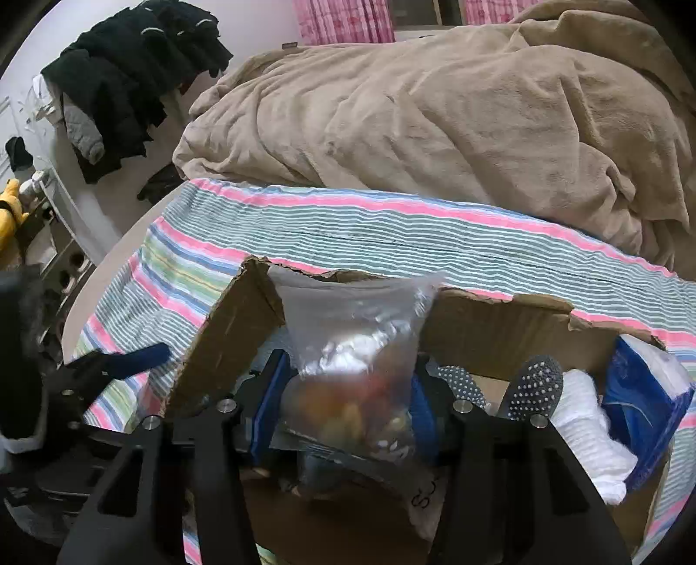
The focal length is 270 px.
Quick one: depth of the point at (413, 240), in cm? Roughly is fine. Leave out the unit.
22

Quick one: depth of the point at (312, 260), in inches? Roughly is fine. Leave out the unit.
10

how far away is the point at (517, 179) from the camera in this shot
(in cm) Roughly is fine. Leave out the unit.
19

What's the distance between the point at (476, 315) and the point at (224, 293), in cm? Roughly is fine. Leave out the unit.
14

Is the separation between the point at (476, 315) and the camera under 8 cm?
nope

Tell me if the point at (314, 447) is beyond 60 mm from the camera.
yep

